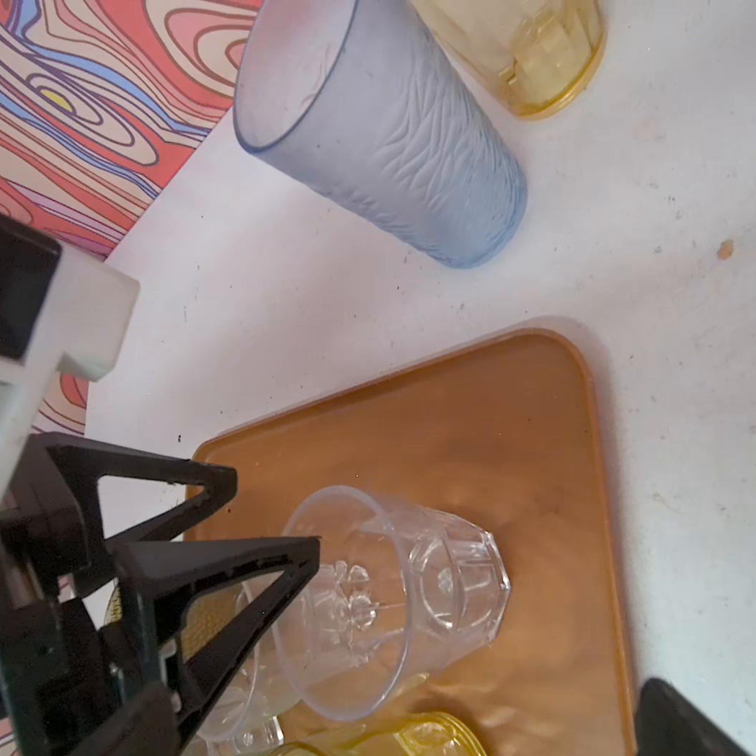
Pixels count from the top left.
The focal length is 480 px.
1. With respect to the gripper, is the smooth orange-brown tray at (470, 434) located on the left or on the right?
right
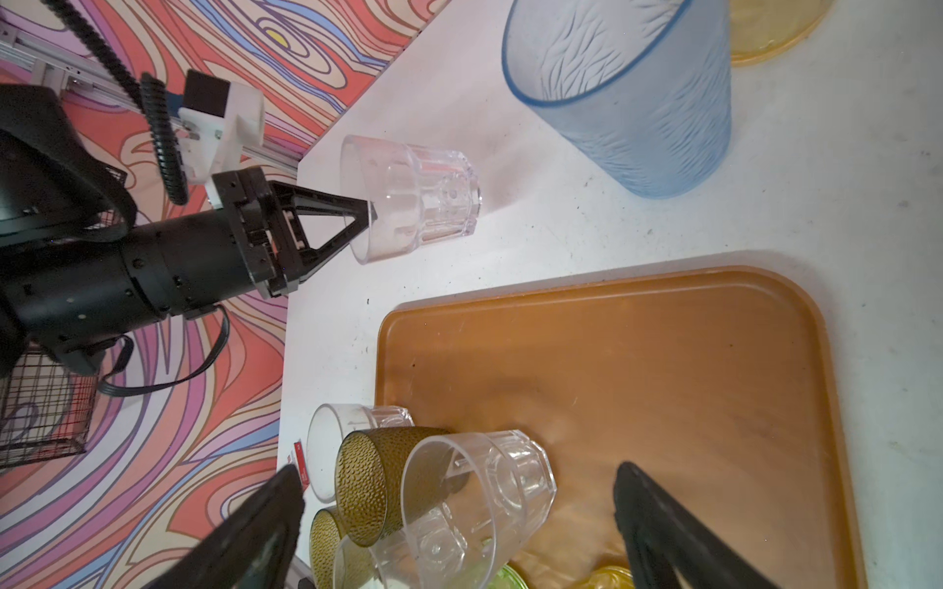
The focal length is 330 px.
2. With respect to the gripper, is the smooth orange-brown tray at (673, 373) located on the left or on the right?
right
